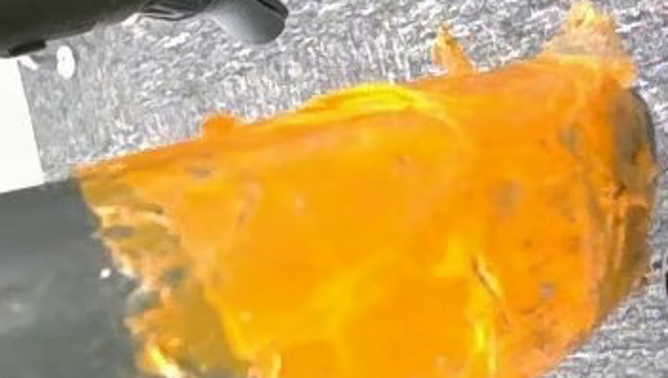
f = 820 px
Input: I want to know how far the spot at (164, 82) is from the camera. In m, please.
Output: Roughly 0.848 m.
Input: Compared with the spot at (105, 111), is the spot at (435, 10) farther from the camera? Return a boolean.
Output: False
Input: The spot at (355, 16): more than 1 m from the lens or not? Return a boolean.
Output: False
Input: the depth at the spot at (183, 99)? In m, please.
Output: Roughly 0.833 m.
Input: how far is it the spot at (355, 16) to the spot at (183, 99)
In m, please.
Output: Roughly 0.253 m.
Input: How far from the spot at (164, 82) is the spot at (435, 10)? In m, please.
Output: Roughly 0.355 m.
